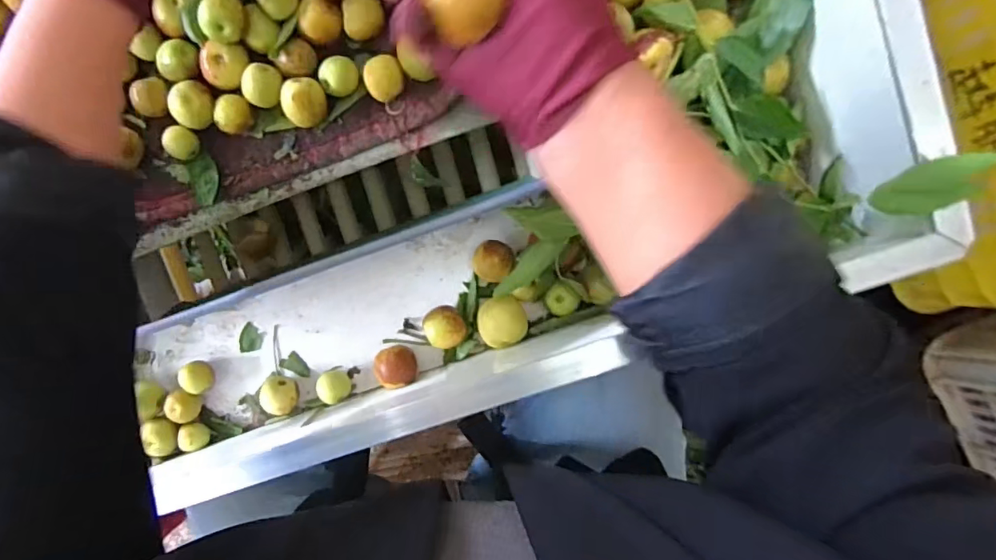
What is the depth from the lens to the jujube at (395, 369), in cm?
45.2
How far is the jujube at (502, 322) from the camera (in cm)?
43.5
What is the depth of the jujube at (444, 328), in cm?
44.5
